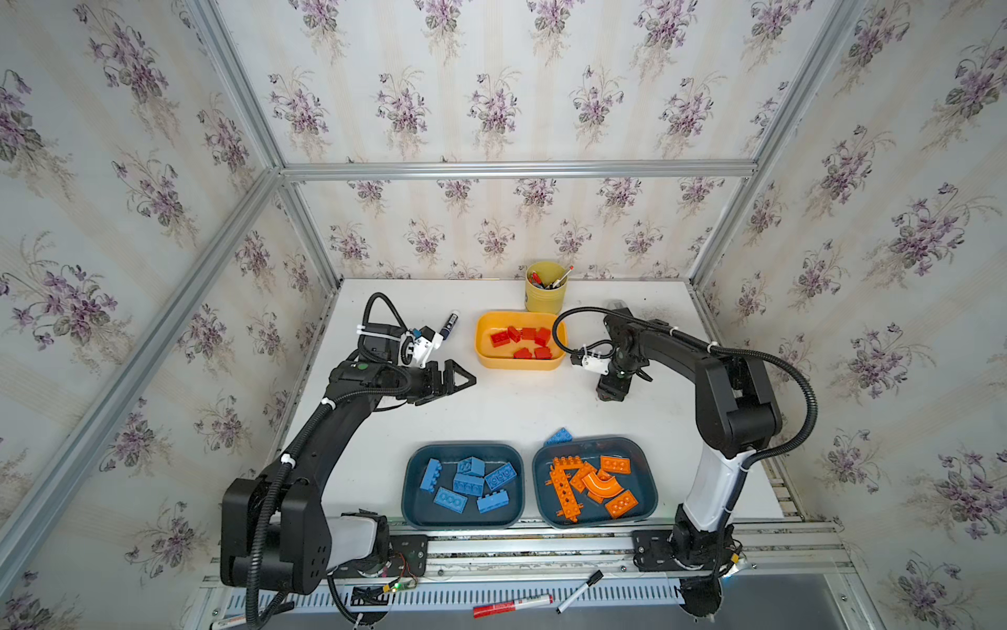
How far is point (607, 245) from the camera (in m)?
1.199
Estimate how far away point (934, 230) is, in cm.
61.7
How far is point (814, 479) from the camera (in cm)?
83.3
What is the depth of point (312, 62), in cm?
80.5
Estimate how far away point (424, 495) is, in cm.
80.4
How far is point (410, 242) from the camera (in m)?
1.169
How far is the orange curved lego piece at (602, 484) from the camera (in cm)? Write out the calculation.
Real span ~ 8.5 cm
Endpoints: (582, 479), (623, 490)
Span in pixels = sqrt((623 - 582)**2 + (490 - 479)**2) = 42 px
Focal length ~ 380 px
Depth = focal length * real span / span in pixels = 380 * 8.5 / 42 = 76.9 cm
